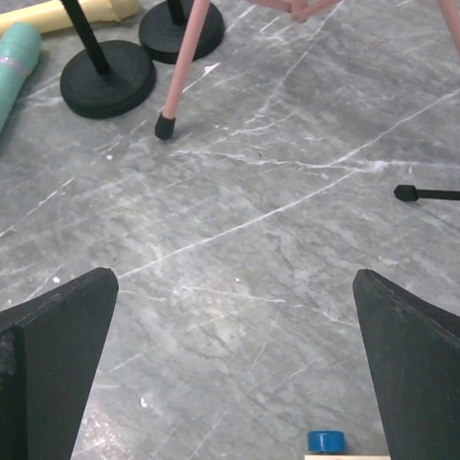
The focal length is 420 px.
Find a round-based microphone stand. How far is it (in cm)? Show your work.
Position in the image: (109, 74)
Edge pixels: (71, 59), (151, 61)
Size in the image = √((151 - 71)² + (61 - 59)²) = 80 px
Real size ≈ 10.0 cm
Depth = focal length · real size / size in the image = 420 · 10.0 / 80 = 52.5 cm
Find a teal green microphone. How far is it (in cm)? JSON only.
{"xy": [18, 43], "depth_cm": 49.2}
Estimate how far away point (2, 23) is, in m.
0.531
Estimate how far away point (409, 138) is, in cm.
42.8
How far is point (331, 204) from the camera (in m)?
0.401
